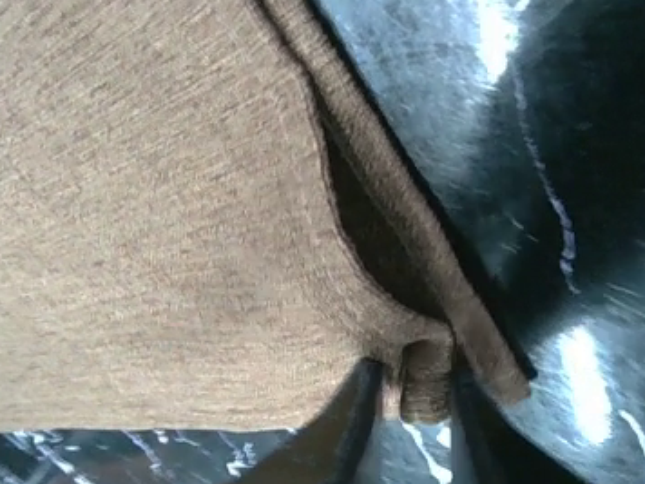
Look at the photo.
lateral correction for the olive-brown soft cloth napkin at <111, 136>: left
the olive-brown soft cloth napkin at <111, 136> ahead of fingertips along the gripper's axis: 0.027 metres
